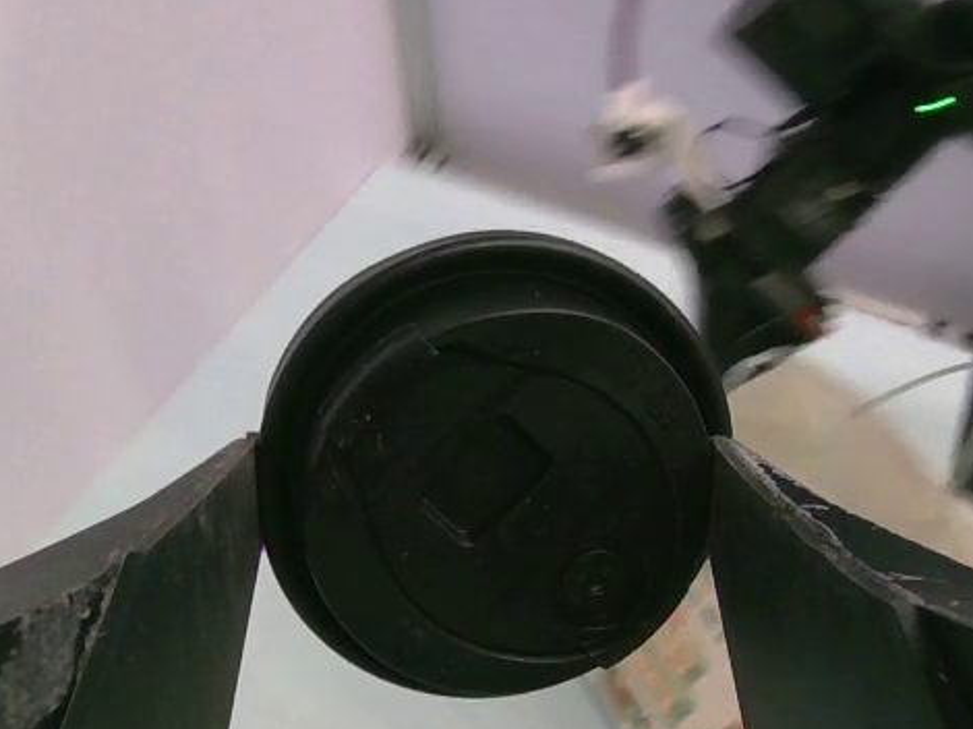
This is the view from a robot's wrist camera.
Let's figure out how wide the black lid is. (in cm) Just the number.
7.6
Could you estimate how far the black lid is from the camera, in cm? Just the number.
12.9
